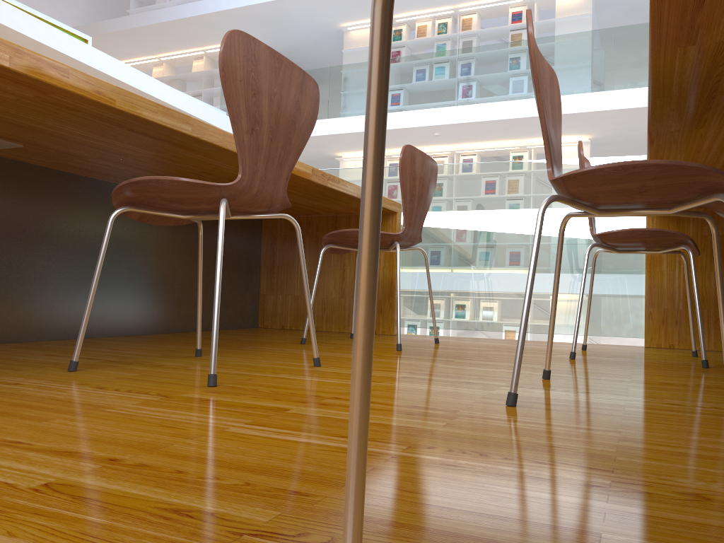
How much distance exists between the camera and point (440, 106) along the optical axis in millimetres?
7957

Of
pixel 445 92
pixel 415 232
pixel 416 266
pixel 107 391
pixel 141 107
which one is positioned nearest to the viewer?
pixel 107 391

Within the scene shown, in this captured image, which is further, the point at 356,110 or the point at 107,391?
the point at 356,110

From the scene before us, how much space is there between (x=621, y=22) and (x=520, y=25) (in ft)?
5.99

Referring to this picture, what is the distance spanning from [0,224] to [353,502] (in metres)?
1.86

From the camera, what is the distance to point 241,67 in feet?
4.08

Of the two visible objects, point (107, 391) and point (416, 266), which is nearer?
point (107, 391)

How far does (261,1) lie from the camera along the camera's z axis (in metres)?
9.03

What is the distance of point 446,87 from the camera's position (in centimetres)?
793

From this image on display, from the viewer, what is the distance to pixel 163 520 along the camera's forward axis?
1.57 ft

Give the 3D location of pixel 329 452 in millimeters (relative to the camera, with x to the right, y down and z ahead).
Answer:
(-37, 202, 699)

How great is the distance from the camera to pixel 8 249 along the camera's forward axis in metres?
1.89

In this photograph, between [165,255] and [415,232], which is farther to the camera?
[165,255]

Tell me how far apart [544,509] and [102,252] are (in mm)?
1104

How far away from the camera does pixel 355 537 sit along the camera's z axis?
0.37m

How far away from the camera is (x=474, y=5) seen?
28.9 ft

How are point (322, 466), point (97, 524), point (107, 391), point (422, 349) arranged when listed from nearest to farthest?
point (97, 524)
point (322, 466)
point (107, 391)
point (422, 349)

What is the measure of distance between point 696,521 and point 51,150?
1774 millimetres

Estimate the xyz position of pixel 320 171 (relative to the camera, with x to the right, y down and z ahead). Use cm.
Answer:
(-14, -35, 217)

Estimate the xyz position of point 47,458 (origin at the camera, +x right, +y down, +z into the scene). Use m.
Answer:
(-0.32, 0.19, 0.64)

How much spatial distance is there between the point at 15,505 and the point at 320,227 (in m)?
2.54

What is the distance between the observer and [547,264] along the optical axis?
2743 mm

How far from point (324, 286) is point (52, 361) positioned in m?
1.62
